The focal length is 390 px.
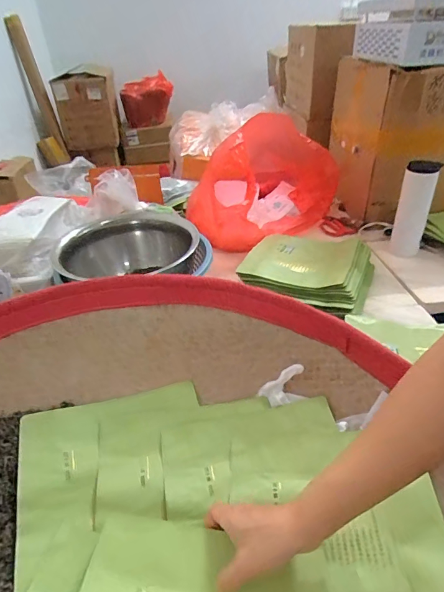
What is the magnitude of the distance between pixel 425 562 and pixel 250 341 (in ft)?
1.07

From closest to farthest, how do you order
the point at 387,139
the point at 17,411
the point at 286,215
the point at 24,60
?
the point at 17,411
the point at 387,139
the point at 286,215
the point at 24,60

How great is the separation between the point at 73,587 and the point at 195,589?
125mm

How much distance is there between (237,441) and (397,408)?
0.813ft

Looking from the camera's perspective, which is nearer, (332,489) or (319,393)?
(332,489)

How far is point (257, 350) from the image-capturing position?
0.59m

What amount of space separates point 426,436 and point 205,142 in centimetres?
136.5

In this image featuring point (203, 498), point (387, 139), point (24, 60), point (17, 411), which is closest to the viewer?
point (203, 498)

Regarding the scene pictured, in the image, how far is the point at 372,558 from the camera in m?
0.42

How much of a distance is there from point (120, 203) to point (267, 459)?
28.37 inches

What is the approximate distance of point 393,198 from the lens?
1.04 m

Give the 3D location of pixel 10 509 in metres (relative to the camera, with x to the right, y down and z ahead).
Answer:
(-0.246, 0.248, 0.453)

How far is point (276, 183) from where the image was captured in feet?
4.25

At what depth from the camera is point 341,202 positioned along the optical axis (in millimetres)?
1230

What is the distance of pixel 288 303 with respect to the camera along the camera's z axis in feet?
1.89

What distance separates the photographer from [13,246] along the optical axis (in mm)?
792

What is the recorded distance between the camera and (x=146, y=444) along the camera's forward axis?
522mm

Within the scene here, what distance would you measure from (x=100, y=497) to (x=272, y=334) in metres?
0.31

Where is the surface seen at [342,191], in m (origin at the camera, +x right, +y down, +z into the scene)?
(0.370, -0.319, 1.194)

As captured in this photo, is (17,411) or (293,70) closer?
(17,411)

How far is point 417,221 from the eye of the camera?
3.063ft

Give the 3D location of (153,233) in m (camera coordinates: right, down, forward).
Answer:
(-0.155, -0.141, 0.883)
